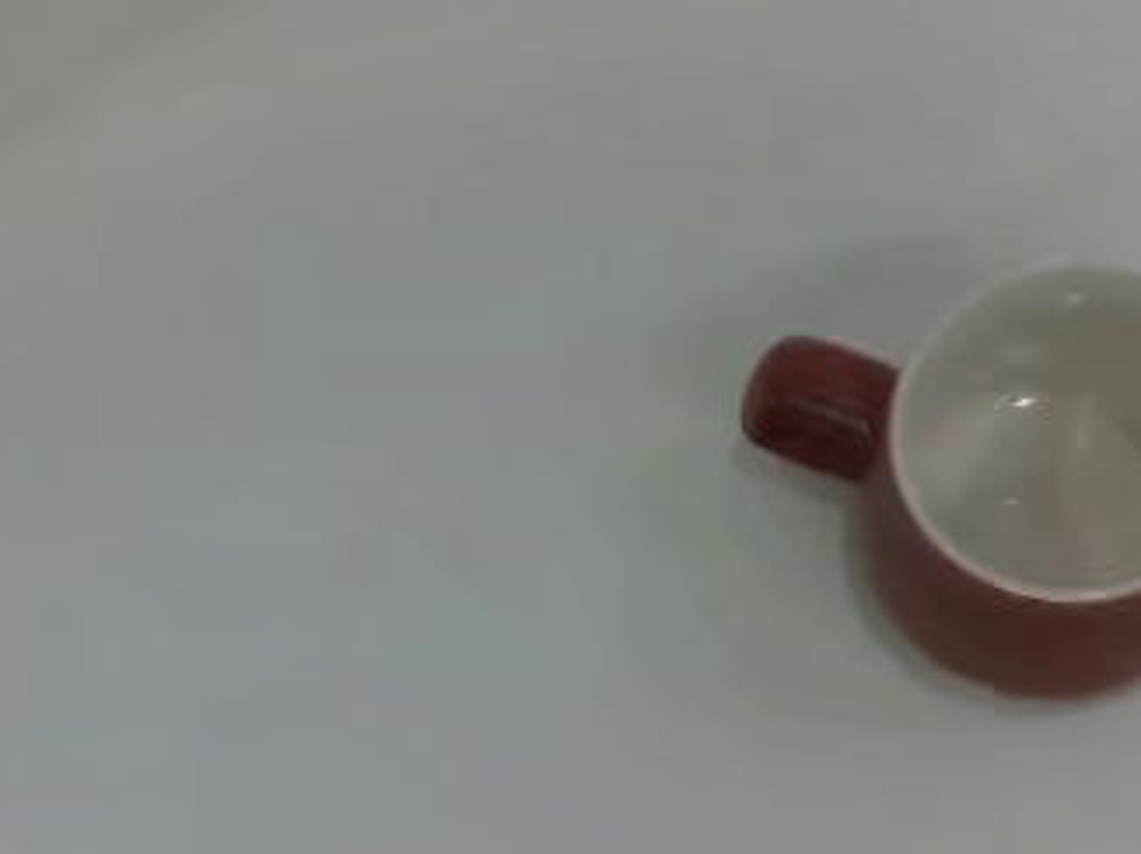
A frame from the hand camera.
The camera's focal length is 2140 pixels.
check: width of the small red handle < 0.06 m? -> Yes.
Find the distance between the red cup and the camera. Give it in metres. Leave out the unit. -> 0.52
